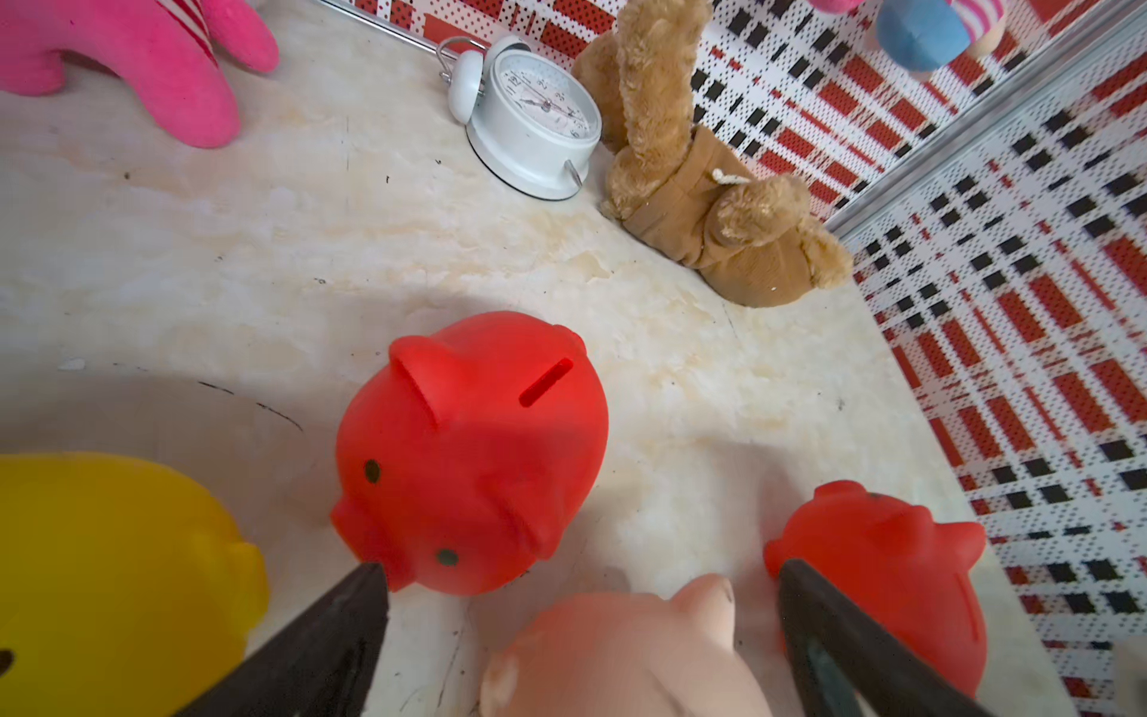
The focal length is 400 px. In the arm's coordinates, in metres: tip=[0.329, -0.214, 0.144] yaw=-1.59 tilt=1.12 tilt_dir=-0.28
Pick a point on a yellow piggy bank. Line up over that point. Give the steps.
Yellow piggy bank: at (133, 578)
Where the gripper would land: (449, 613)
Error right in the picture ≈ -0.093 m
Error up in the picture ≈ 0.000 m
Picture right, in the arm's axes = (cos(yaw), sin(yaw)) = (cos(-1.59), sin(-1.59)) = (-0.019, -1.000)
Picture up, in the arm's axes = (-sin(yaw), cos(yaw)) = (1.000, -0.019)
Move = error right × picture right + error up × picture up = -0.093 × (-0.019, -1.000) + 0.000 × (1.000, -0.019) = (0.002, 0.093) m
Goal = tip + move = (0.329, -0.214) + (0.002, 0.093) = (0.331, -0.121) m
Length of the move = √(0.002² + 0.093²) = 0.093 m
Lined up already (within 0.02 m)? 0.093 ≥ 0.02, so no
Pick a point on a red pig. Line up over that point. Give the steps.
Red pig: at (475, 429)
Where the gripper would land: (449, 613)
Error right in the picture ≈ -0.023 m, after correcting for the viewing angle (in raw pixels, the point is right of the landing spot)
Error up in the picture ≈ 0.044 m
Picture right, in the arm's axes = (cos(yaw), sin(yaw)) = (cos(-1.59), sin(-1.59)) = (-0.019, -1.000)
Picture up, in the arm's axes = (-sin(yaw), cos(yaw)) = (1.000, -0.019)
Move = error right × picture right + error up × picture up = -0.023 × (-0.019, -1.000) + 0.044 × (1.000, -0.019) = (0.044, 0.022) m
Goal = tip + move = (0.329, -0.214) + (0.044, 0.022) = (0.373, -0.192) m
Length of the move = √(0.044² + 0.022²) = 0.049 m
Lined up already (within 0.02 m)? 0.049 ≥ 0.02, so no
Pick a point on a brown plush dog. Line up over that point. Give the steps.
Brown plush dog: at (735, 225)
Where the gripper would land: (449, 613)
Error right in the picture ≈ 0.156 m
Error up in the picture ≈ 0.243 m
Picture right, in the arm's axes = (cos(yaw), sin(yaw)) = (cos(-1.59), sin(-1.59)) = (-0.019, -1.000)
Picture up, in the arm's axes = (-sin(yaw), cos(yaw)) = (1.000, -0.019)
Move = error right × picture right + error up × picture up = 0.156 × (-0.019, -1.000) + 0.243 × (1.000, -0.019) = (0.240, -0.161) m
Goal = tip + move = (0.329, -0.214) + (0.240, -0.161) = (0.569, -0.375) m
Length of the move = √(0.240² + (-0.161)²) = 0.289 m
Lined up already (within 0.02 m)? 0.289 ≥ 0.02, so no
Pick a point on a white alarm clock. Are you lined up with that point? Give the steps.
White alarm clock: at (527, 113)
Where the gripper would land: (449, 613)
Error right in the picture ≈ -0.008 m, after correcting for the viewing angle (in raw pixels, the point is right of the landing spot)
Error up in the picture ≈ 0.321 m
Picture right, in the arm's axes = (cos(yaw), sin(yaw)) = (cos(-1.59), sin(-1.59)) = (-0.019, -1.000)
Picture up, in the arm's axes = (-sin(yaw), cos(yaw)) = (1.000, -0.019)
Move = error right × picture right + error up × picture up = -0.008 × (-0.019, -1.000) + 0.321 × (1.000, -0.019) = (0.321, 0.002) m
Goal = tip + move = (0.329, -0.214) + (0.321, 0.002) = (0.650, -0.212) m
Length of the move = √(0.321² + 0.002²) = 0.321 m
Lined up (within 0.02 m)? 0.321 ≥ 0.02, so no
